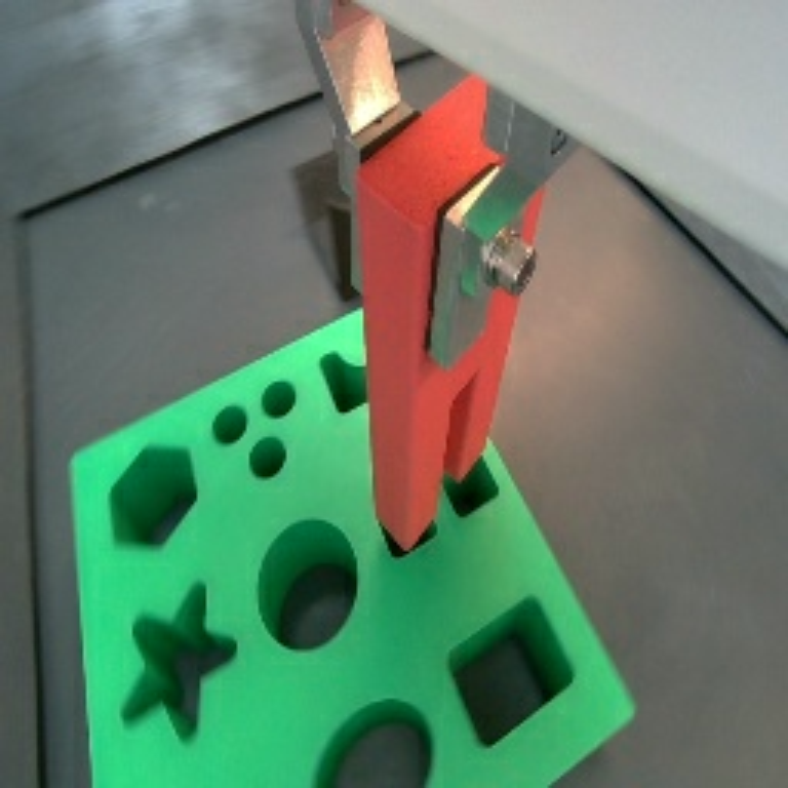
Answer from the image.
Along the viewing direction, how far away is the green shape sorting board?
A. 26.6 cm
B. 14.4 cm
A.
